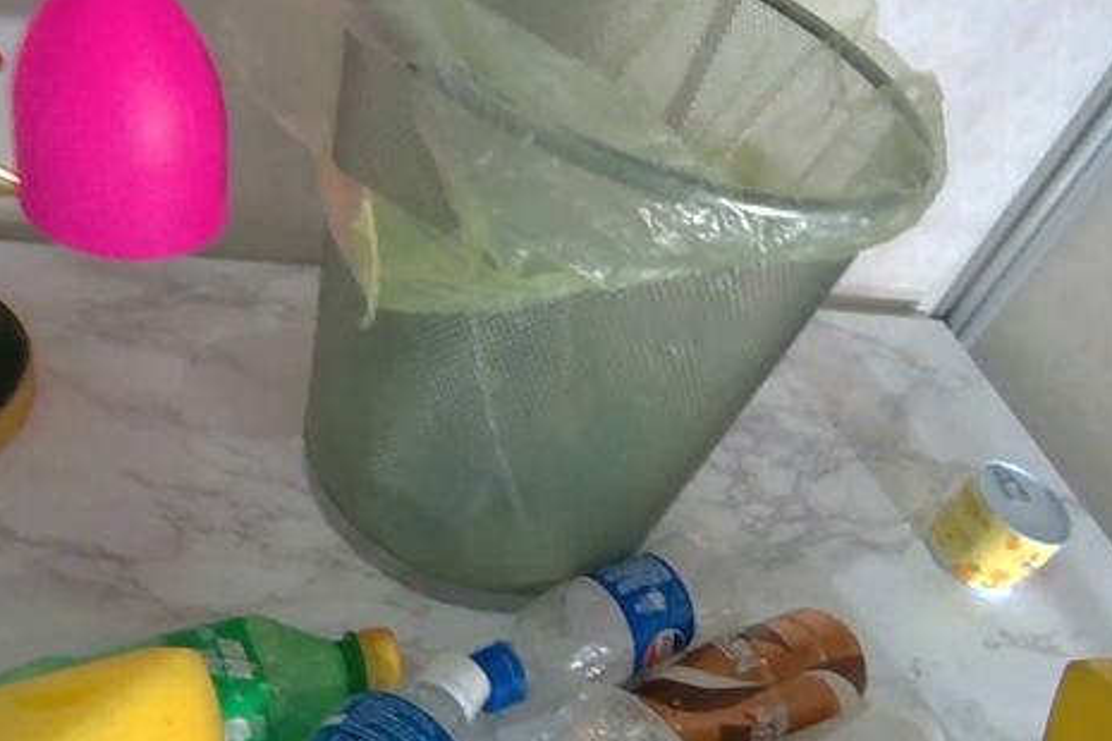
Operator: Flicking between left and right images of a stereo camera here, which would appear to jump less: the small yellow can at <1005, 522> or the green bottle at <283, 677>?
[A] the green bottle [B] the small yellow can
Robot: B
Operator: Would the green bottle at <283, 677> sit on the left once the photo is rotated through 180 degrees?
[A] no [B] yes
Robot: A
Operator: If you trim the photo inward from its left edge, which gets cut off first, the green bottle at <283, 677> or the small yellow can at <1005, 522>?
[A] the green bottle [B] the small yellow can
Robot: A
Operator: Of the green bottle at <283, 677> and the small yellow can at <1005, 522>, is the small yellow can at <1005, 522> the one that isn't nearer the camera?
[A] no [B] yes
Robot: B
